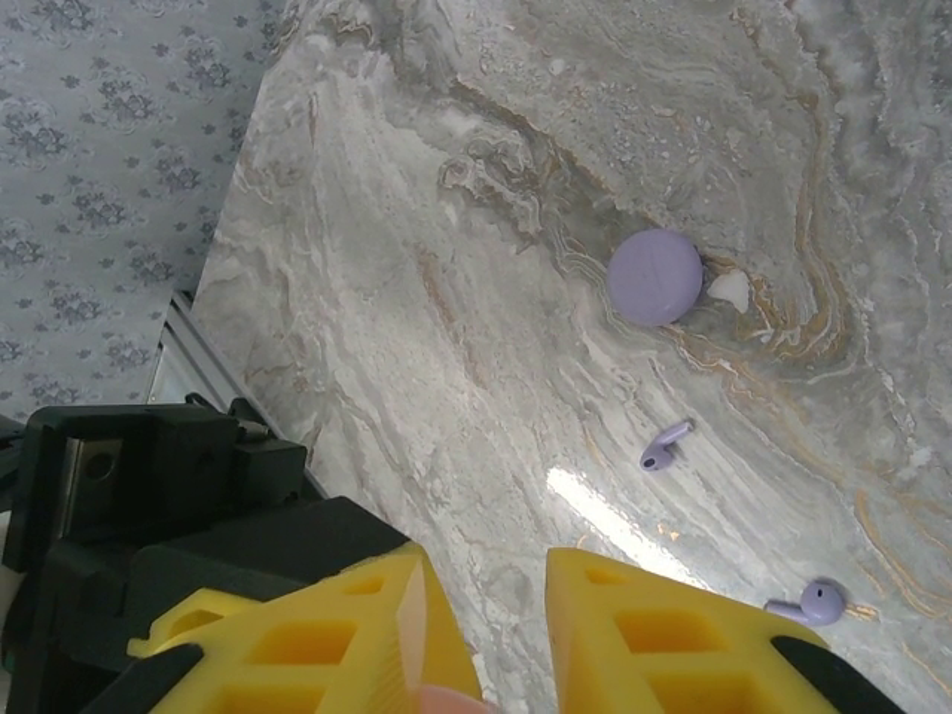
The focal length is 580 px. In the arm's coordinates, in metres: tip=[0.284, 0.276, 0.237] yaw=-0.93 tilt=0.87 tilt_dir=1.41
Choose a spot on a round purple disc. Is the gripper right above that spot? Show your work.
Round purple disc: pixel (655, 277)
Going straight down, the gripper lands at: (791, 480)
Offset right in the picture: about -0.049 m
Offset up in the picture: about 0.098 m
Picture right, in the arm's axes = (cos(yaw), sin(yaw)) = (cos(-0.93), sin(-0.93)) = (0.598, -0.802)
Picture up, in the arm's axes = (-sin(yaw), cos(yaw)) = (0.802, 0.598)
Move = offset right * picture right + offset up * picture up = -0.049 * (0.598, -0.802) + 0.098 * (0.802, 0.598) = (0.049, 0.098) m
Goal = tip + move = (0.284, 0.276) + (0.049, 0.098) = (0.333, 0.374) m
Length of the move = sqrt(0.049^2 + 0.098^2) = 0.110 m
Lined up (within 0.02 m)? 0.110 >= 0.02, so no
